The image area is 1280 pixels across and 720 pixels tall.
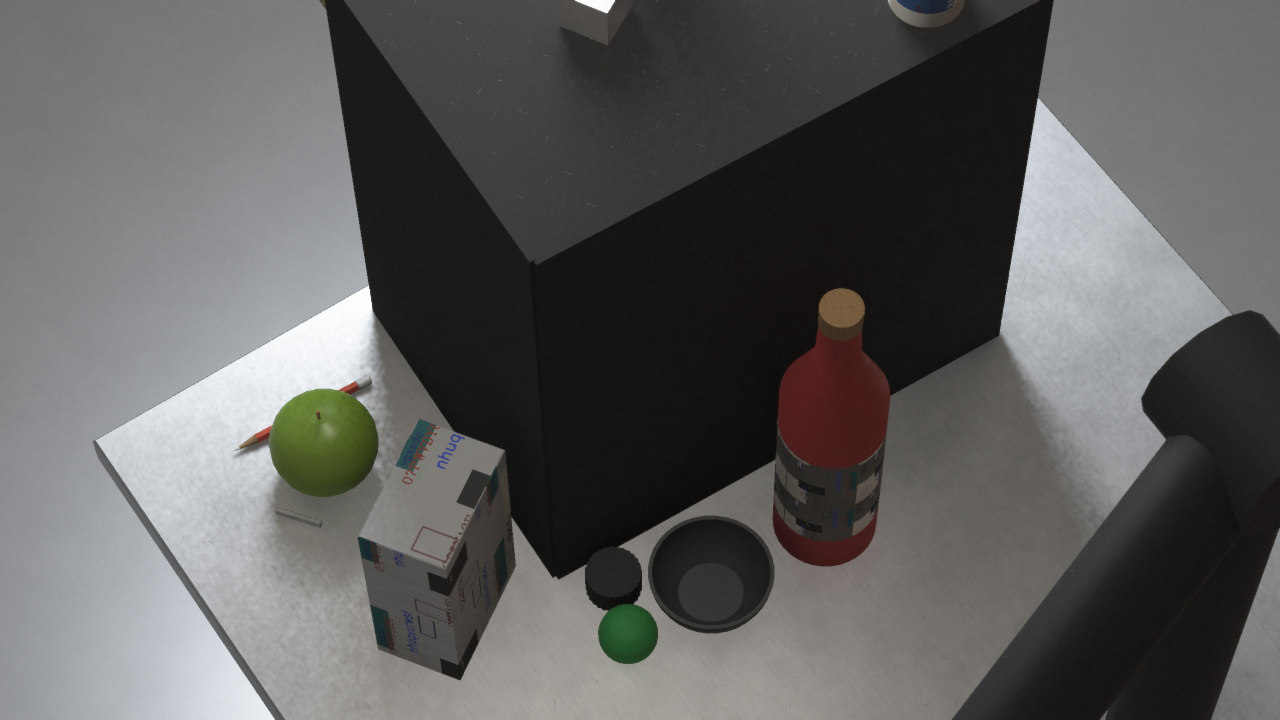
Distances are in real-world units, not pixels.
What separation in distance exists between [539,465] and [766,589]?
208mm

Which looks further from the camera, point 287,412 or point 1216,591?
point 287,412

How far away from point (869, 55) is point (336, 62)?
1.222 ft

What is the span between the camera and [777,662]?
2385 mm

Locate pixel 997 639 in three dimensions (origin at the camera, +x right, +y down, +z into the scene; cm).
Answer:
(25.6, 20.0, 239.3)

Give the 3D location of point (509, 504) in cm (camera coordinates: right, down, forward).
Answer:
(-9.1, 10.1, 234.0)

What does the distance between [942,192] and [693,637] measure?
375 millimetres

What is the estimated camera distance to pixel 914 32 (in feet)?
6.987

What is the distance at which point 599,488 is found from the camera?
2339mm

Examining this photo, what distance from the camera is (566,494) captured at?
2.318m

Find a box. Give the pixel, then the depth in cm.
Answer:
(438, 548), 223.5 cm

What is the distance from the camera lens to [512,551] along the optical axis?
2398mm

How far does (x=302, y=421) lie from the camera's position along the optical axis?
240.6cm

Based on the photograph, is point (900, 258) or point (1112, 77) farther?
point (1112, 77)

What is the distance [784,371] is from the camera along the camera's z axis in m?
2.359

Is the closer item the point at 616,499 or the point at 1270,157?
the point at 616,499

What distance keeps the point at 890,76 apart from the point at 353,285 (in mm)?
1318

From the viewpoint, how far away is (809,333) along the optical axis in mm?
2334
